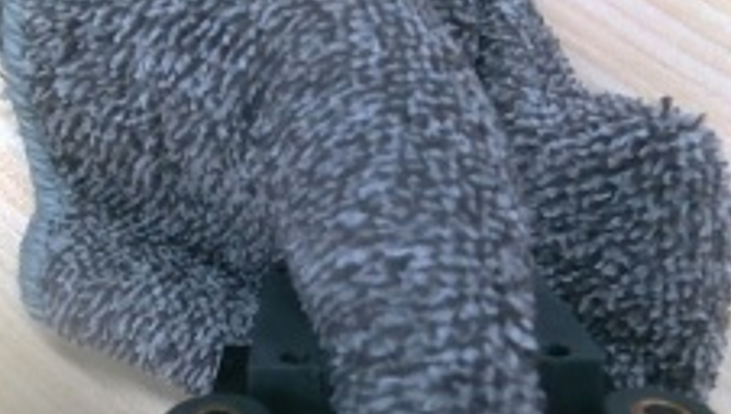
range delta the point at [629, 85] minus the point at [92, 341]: 4.3 centimetres.
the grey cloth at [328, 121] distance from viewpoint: 8.6 centimetres.
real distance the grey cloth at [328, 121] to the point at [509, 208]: 2.4 centimetres.
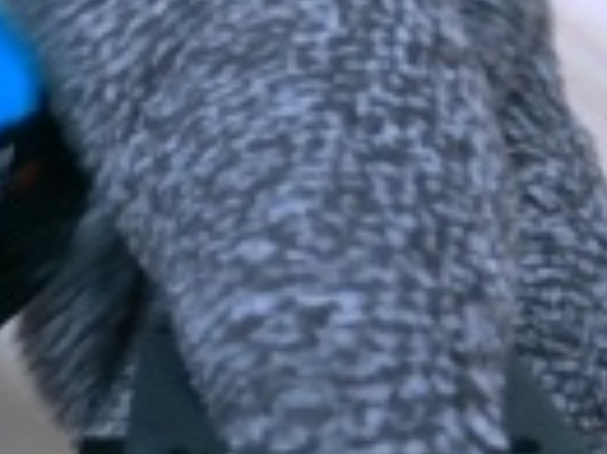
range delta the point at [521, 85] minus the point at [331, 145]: 3.7 centimetres.
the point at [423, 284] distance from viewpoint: 8.0 centimetres.
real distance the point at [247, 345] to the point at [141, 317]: 2.6 centimetres.
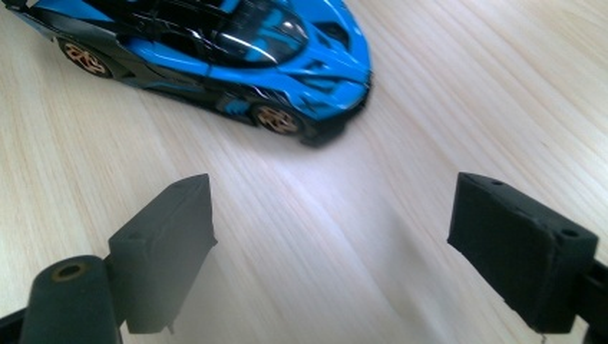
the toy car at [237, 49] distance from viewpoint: 12.1 centimetres.
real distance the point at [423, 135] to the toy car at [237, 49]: 8.9 centimetres.
